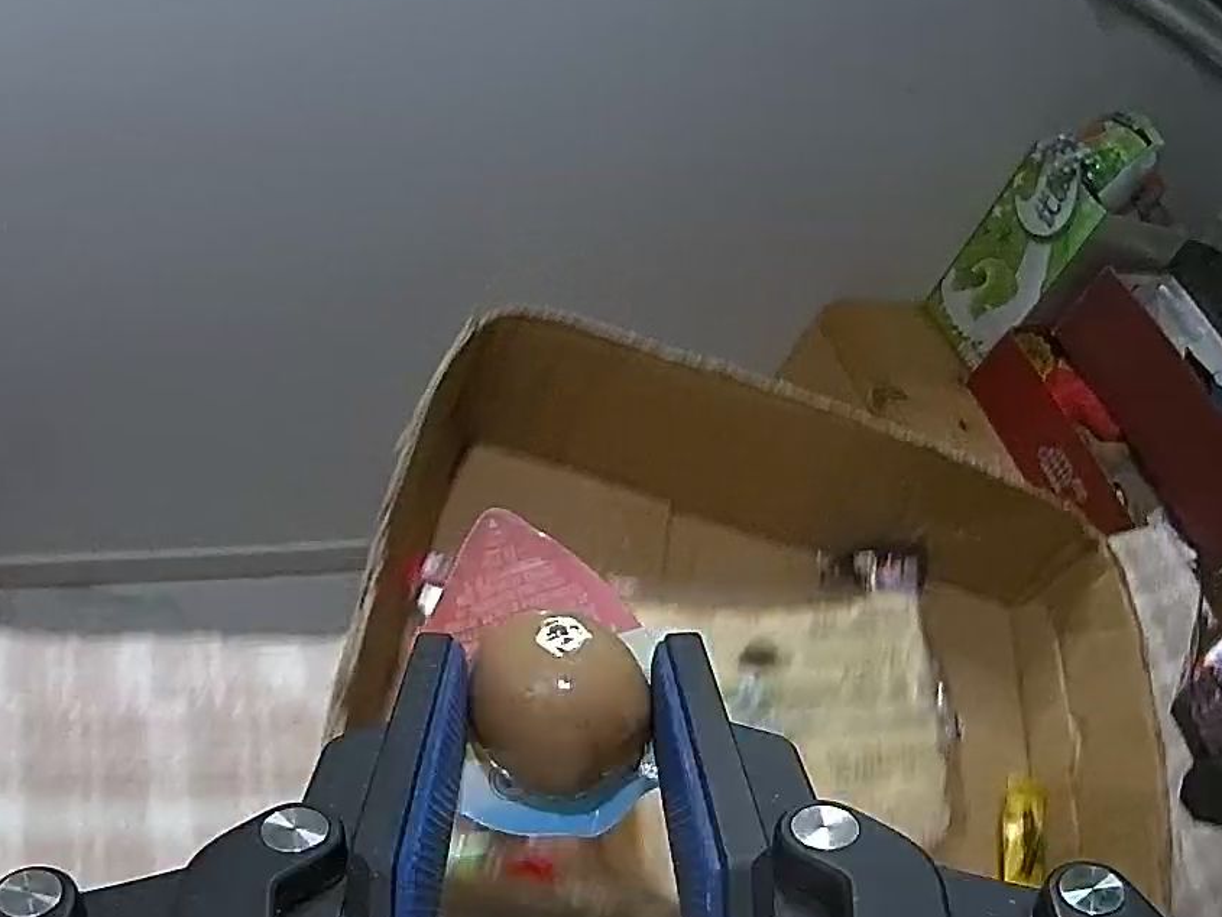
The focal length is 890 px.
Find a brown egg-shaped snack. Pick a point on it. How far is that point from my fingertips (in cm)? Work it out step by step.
Where the fingertips would meet: pixel (557, 663), depth: about 13.1 cm
Brown egg-shaped snack: pixel (556, 680), depth: about 11.2 cm
Forward = object depth - fingertip depth = 11.2 - 13.1 = -1.9 cm
Right of the fingertips: about 0.0 cm
Down from the fingertips: about -0.3 cm
Straight-line distance = sqrt(forward^2 + right^2 + down^2) = sqrt((-1.9)^2 + 0.0^2 + (-0.3)^2) = 1.9 cm
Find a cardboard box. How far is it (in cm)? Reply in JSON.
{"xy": [676, 470], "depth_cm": 31.2}
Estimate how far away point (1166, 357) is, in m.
0.700
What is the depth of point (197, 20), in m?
0.477
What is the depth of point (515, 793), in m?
0.115
